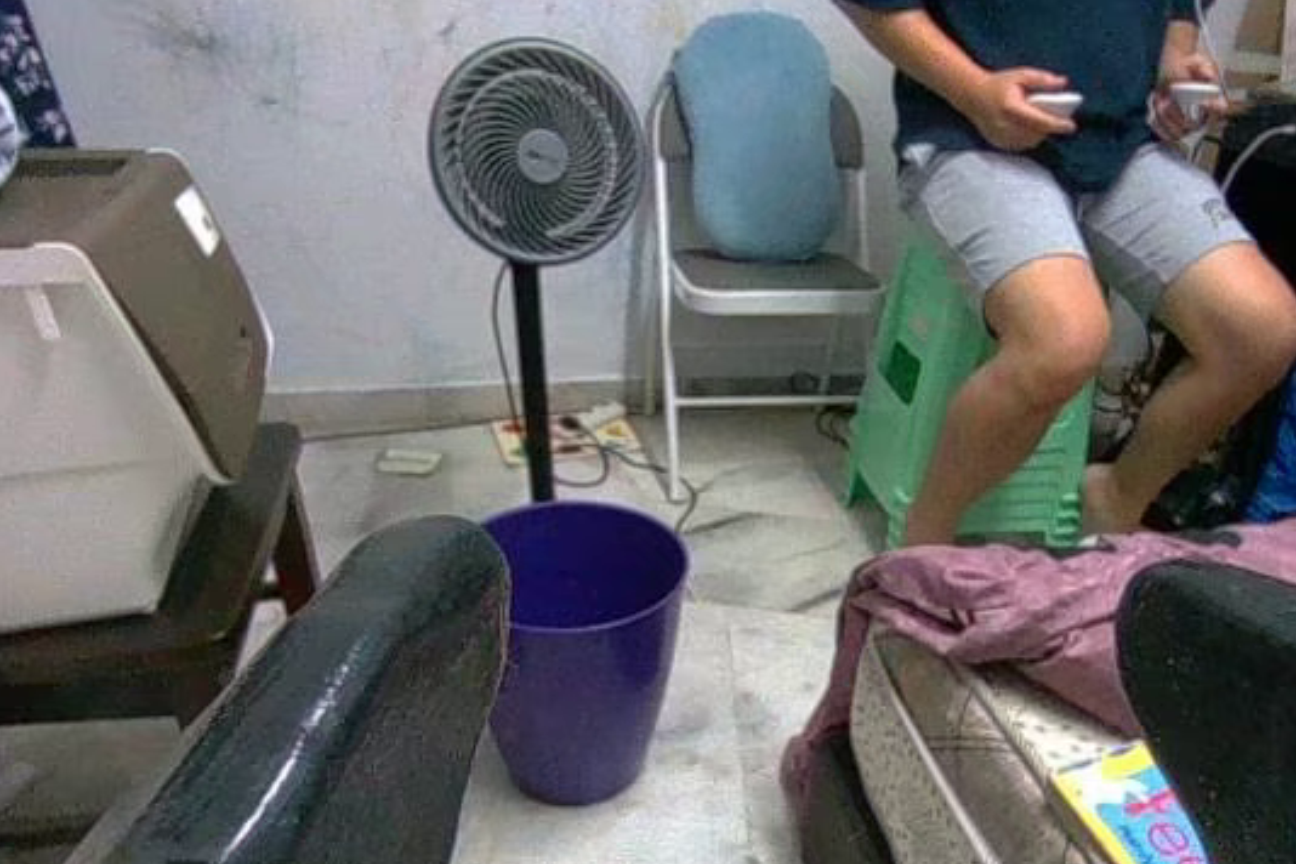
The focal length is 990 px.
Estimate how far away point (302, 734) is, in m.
0.06
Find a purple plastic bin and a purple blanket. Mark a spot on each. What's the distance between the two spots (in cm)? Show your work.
Purple plastic bin: at (603, 641), depth ~ 96.7 cm
Purple blanket: at (1035, 610), depth ~ 72.5 cm
Difference across the image ~ 36.0 cm
Depth difference = 96.7 - 72.5 = 24.2 cm
Total distance = sqrt(difference across the image**2 + depth difference**2) = sqrt(36.0**2 + 24.2**2) = 43.4 cm
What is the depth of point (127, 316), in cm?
61.9
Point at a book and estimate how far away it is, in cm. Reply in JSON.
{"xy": [1122, 797], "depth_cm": 63.8}
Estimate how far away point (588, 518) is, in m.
1.15
